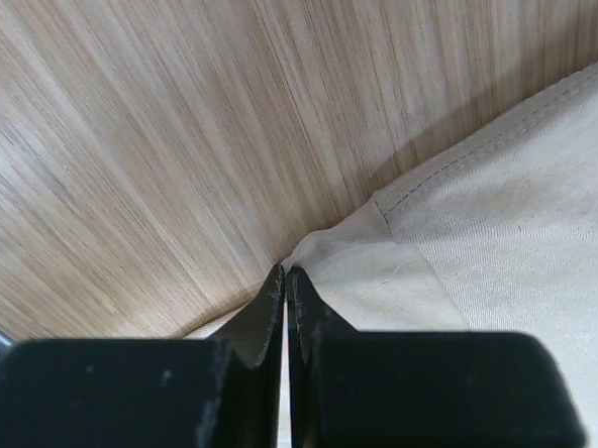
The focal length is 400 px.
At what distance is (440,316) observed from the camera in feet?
0.540

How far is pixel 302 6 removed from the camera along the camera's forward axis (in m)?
0.095

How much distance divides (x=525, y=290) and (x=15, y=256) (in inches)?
7.69

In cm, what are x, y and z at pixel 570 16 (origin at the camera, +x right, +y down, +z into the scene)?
(6.6, -5.0, 9.6)

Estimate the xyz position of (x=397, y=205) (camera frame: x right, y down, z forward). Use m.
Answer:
(0.032, -0.006, 0.127)

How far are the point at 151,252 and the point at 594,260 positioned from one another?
163 millimetres

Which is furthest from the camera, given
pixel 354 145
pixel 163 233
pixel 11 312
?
pixel 11 312

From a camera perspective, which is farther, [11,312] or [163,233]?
[11,312]

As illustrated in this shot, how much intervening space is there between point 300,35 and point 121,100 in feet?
0.171

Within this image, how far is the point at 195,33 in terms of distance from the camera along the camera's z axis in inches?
3.90

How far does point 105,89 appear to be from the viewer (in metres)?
0.108

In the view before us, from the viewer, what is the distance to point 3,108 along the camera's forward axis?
0.111 m

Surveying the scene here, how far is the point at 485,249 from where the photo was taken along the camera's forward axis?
13.9 centimetres

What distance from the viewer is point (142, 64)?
104 mm

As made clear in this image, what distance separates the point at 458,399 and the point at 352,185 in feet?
0.325

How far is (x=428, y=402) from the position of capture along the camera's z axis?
0.102 ft

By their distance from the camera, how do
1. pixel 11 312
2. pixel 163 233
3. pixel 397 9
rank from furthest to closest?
1. pixel 11 312
2. pixel 163 233
3. pixel 397 9

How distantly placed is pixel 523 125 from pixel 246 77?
0.254 ft

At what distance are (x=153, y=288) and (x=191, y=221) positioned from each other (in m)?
0.040

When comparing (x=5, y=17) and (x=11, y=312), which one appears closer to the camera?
(x=5, y=17)

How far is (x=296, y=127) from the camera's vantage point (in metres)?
0.114

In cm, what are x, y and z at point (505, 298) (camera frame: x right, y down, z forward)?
(8.2, 2.9, 15.7)
